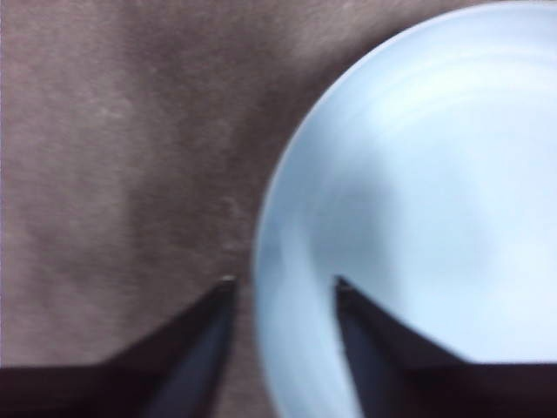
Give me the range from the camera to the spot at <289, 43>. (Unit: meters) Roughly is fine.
0.17
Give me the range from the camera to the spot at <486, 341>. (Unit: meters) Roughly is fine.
0.16
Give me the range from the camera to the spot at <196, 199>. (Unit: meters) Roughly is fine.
0.16
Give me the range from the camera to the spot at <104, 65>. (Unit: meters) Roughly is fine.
0.17
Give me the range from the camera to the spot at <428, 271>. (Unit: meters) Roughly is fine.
0.16
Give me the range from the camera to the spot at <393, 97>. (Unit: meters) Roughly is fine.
0.16
